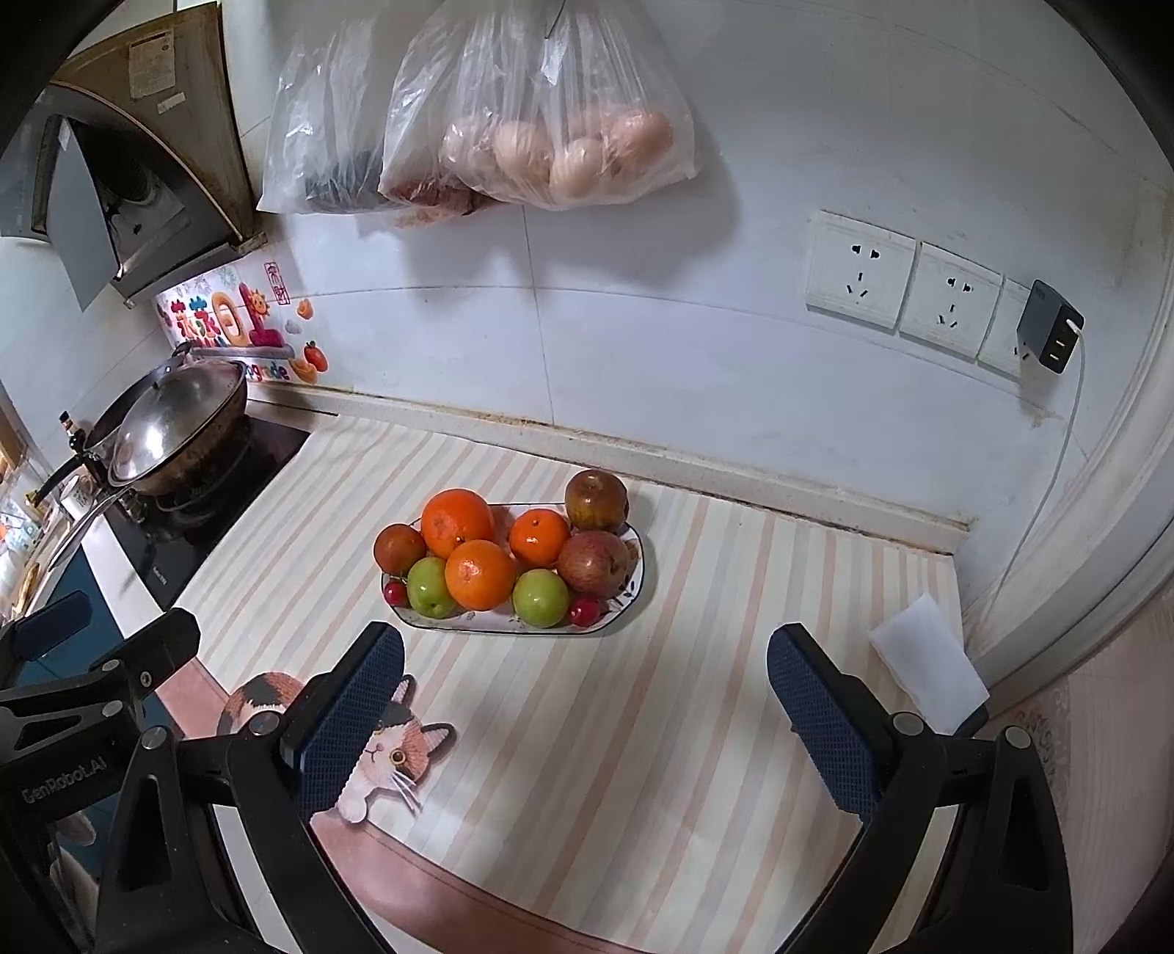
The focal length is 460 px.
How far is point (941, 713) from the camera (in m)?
0.300
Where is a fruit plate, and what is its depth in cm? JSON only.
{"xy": [499, 621], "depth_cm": 42.5}
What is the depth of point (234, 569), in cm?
49.6
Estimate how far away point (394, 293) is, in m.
0.494
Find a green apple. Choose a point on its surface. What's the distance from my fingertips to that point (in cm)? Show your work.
Where the fingertips would meet: pixel (585, 623), depth ≈ 12.9 cm
Green apple: pixel (540, 594), depth ≈ 38.6 cm
Ahead = object depth - fingertip depth = 38.6 - 12.9 = 25.7 cm
Right of the fingertips ≈ -3.7 cm
Down from the fingertips ≈ 4.7 cm
Distance = √(ahead² + right² + down²) = √(25.7² + (-3.7)² + 4.7²) = 26.4 cm
